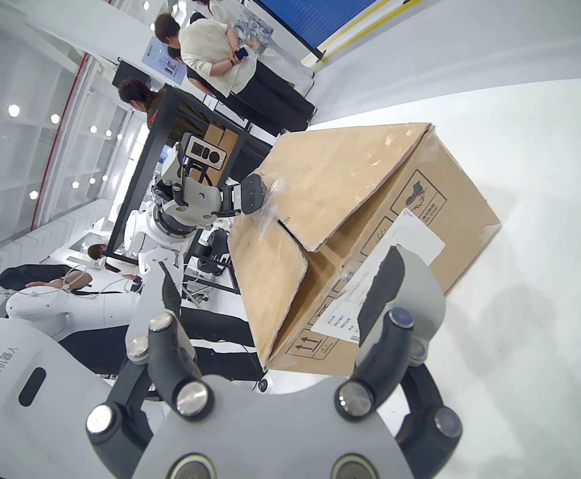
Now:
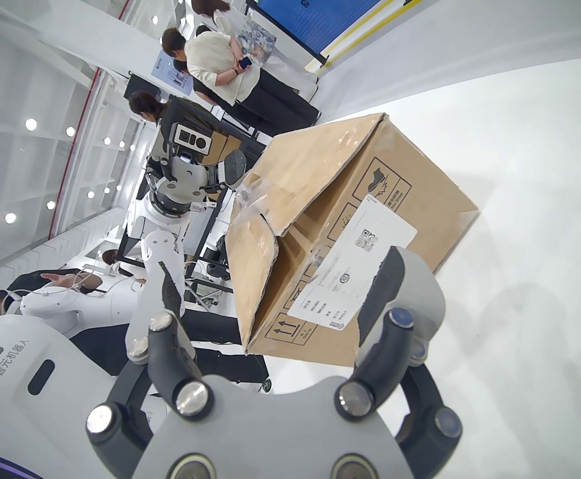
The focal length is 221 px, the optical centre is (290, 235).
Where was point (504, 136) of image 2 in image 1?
[528, 150]
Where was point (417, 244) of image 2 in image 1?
[443, 257]
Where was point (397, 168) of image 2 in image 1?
[436, 181]
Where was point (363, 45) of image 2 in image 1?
[361, 42]
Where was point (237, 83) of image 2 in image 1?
[233, 74]
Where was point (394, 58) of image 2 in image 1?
[393, 57]
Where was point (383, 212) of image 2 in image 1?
[417, 227]
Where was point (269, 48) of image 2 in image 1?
[266, 40]
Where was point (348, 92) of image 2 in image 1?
[345, 89]
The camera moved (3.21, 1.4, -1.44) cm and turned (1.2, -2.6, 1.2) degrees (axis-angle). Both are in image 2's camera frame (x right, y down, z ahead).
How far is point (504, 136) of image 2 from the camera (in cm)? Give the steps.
In image 1: (528, 150)
Lens distortion: too large to triangulate
Depth ≈ 22.3 cm
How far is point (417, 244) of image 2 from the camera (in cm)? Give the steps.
In image 1: (443, 257)
Lens distortion: small
With the camera's turn undone = (443, 257) rotated by (-1.2, 2.6, -1.2) degrees = (459, 259)
Disparity in x = 459 - 417 = 42 px
Pixels from centre = 459 - 290 = 169 px
Depth = (focal length * move right - pixels from centre * move ahead) / disparity = (221 * 3.21 - 169 * (-1.44)) / 42 = (709.41 - (-243.36)) / 42 = 952.77 / 42 = 22.7 cm
